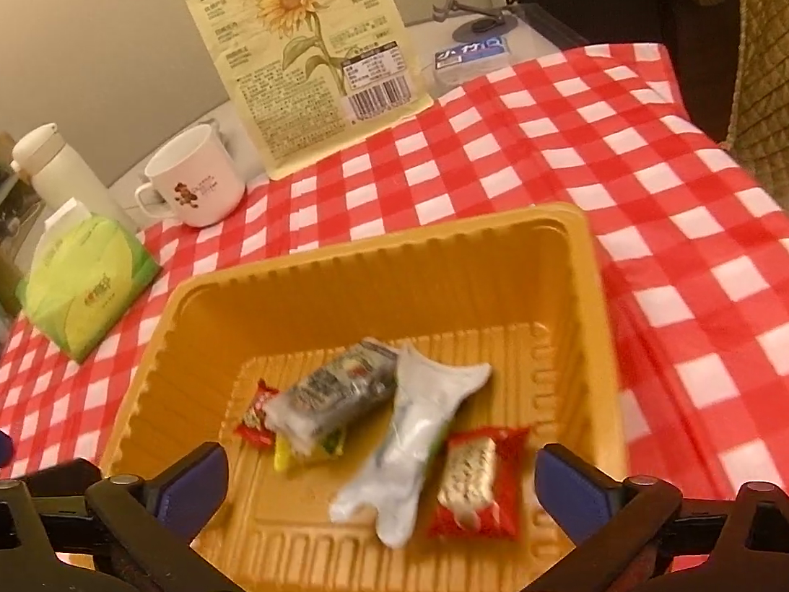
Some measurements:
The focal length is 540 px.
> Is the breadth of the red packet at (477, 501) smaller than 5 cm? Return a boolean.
true
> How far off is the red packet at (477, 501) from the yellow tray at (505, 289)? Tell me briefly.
Just about 12.7 cm.
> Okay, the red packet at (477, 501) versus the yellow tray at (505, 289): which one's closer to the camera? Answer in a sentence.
It looks like the red packet is nearer.
